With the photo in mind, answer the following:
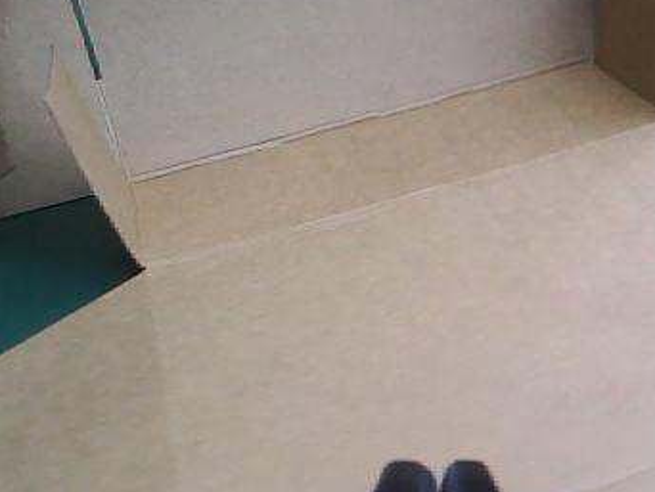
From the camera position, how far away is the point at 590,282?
412mm

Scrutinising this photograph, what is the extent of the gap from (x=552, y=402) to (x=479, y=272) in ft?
0.281

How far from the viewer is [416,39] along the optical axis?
21.60 inches

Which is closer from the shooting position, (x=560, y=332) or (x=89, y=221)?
(x=560, y=332)

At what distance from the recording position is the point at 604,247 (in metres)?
0.430

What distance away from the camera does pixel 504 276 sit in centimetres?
42.3

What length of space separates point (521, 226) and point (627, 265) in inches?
2.20

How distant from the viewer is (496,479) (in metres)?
0.334

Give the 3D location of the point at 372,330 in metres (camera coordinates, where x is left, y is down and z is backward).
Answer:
(-0.019, 0.036, -0.405)

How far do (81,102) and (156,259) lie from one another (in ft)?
0.343

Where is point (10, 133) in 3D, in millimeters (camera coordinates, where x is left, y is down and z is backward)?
(164, -59, -520)

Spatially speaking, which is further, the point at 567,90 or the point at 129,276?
the point at 567,90

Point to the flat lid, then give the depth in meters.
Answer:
[447, 345], 0.392 meters

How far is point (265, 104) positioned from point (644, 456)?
0.298 meters

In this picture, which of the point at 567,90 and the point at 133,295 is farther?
the point at 567,90

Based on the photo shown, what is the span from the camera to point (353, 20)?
0.541 m

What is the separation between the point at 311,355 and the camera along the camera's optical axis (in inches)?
15.66

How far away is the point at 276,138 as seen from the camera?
0.543 meters
